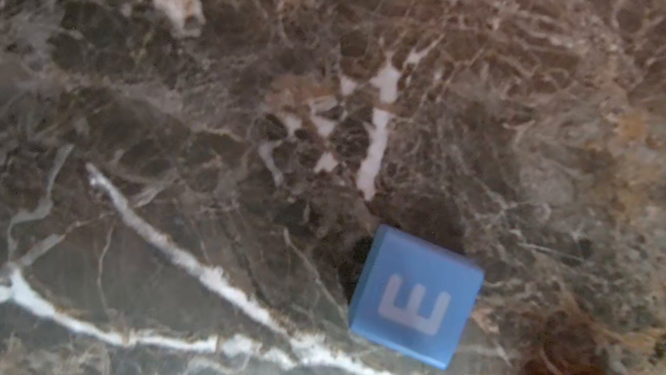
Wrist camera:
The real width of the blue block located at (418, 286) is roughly 3 cm.
